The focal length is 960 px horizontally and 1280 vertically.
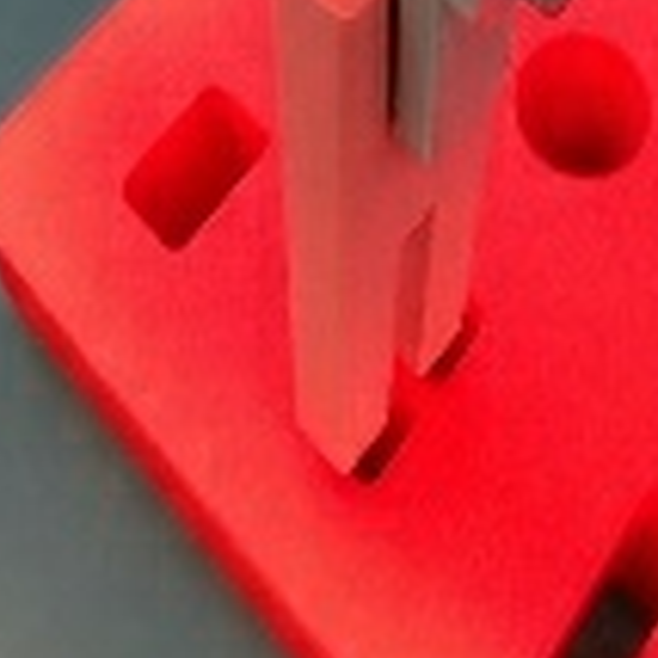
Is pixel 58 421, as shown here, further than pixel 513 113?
Yes

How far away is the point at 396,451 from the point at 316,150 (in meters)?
0.09

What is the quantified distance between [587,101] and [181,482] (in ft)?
0.45

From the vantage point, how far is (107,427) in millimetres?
276

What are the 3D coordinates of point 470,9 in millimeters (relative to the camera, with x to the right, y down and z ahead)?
(18, -30, 119)

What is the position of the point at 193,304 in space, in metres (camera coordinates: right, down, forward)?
(-0.032, -0.005, 0.232)

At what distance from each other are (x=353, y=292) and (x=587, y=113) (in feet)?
0.43

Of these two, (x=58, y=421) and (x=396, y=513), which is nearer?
(x=396, y=513)

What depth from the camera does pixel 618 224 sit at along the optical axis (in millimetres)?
232

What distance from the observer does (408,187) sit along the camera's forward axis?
158mm

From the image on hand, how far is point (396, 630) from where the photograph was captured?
0.20 meters

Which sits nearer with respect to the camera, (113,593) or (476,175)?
(476,175)

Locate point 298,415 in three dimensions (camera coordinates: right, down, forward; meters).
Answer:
(-0.006, 0.013, 0.202)

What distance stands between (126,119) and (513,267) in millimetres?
106

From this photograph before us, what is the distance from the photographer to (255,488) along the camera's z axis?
0.21 m

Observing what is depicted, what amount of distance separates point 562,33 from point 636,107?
25 millimetres

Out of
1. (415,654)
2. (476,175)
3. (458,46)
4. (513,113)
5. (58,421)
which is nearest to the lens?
(458,46)

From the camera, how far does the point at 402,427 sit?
225 mm

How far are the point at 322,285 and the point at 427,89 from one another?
0.04m

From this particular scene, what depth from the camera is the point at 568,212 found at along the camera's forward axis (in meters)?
0.23

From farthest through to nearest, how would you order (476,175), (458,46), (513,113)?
(513,113) → (476,175) → (458,46)

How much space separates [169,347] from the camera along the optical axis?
0.750 ft

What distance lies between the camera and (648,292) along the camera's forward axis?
0.23 meters
